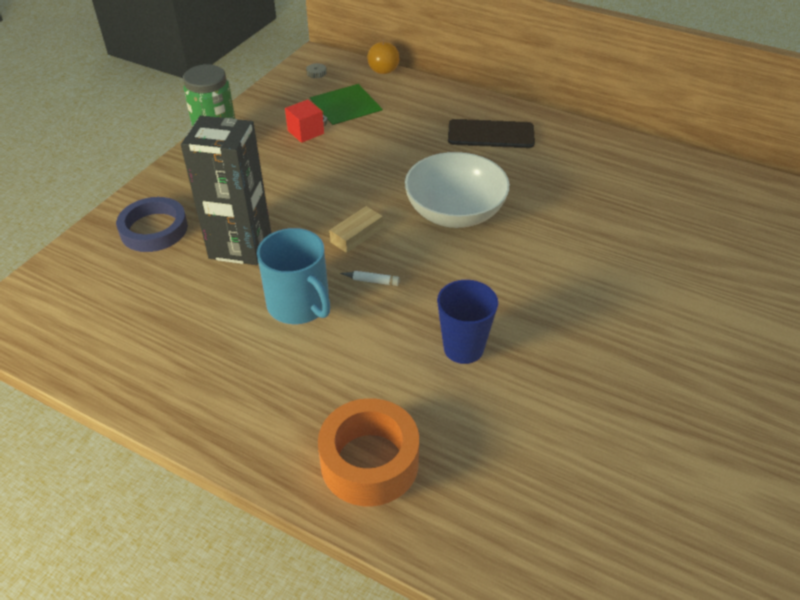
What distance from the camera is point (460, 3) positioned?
4.616 ft

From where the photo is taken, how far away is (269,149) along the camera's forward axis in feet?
4.411

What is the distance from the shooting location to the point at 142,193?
1262 mm

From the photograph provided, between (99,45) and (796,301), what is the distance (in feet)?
8.864

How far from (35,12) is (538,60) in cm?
255.8

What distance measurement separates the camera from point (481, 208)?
1.224 meters

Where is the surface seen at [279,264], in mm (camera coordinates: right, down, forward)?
(-167, -49, 1087)

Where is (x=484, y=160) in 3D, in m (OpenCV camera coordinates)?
(0.132, -0.219, 1.233)

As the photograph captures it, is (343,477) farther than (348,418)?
No

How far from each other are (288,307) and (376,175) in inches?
13.74

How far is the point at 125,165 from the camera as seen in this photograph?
2.441m

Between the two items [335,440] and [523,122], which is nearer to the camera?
[335,440]

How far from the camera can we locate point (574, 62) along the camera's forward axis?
1.372 meters

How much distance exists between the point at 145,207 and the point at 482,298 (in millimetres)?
559

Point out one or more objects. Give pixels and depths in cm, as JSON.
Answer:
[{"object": "mug", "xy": [294, 287], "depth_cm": 101.3}, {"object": "block", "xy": [304, 121], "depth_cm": 133.2}]

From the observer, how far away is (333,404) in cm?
97.0

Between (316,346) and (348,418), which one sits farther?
(316,346)

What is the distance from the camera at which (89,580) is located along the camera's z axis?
4.963ft
